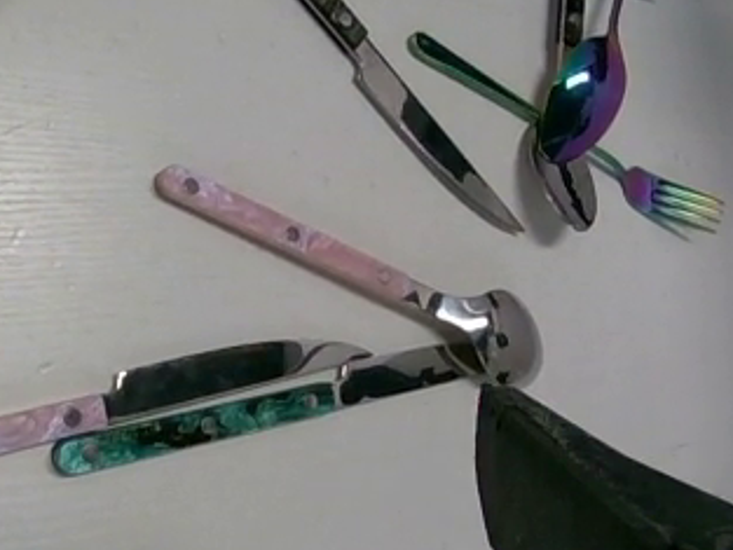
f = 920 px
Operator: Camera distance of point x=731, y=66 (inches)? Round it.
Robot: Depth: 23 in.
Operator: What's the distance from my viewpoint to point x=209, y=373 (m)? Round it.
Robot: Point x=209, y=373 sits about 0.34 m away.
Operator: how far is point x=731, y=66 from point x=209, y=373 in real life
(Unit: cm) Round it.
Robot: Best guess: 40 cm.
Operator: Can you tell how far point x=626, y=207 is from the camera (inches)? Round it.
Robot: It's roughly 20 in from the lens.
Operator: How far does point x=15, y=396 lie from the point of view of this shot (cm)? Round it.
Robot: 29 cm.
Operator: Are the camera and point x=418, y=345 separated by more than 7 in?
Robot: yep
